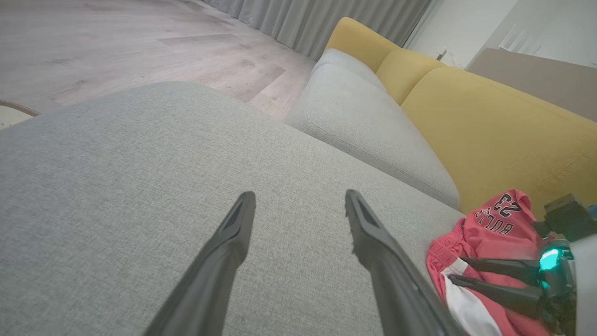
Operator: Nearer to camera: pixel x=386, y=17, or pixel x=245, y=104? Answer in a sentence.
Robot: Of pixel x=386, y=17 and pixel x=245, y=104, the lower depth value goes to pixel x=245, y=104.
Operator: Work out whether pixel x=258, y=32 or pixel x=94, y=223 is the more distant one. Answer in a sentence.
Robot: Between pixel x=258, y=32 and pixel x=94, y=223, the more distant from the lens is pixel x=258, y=32.
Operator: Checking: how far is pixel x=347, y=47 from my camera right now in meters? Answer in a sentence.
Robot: The distance between the lens and pixel x=347, y=47 is 2.47 m.
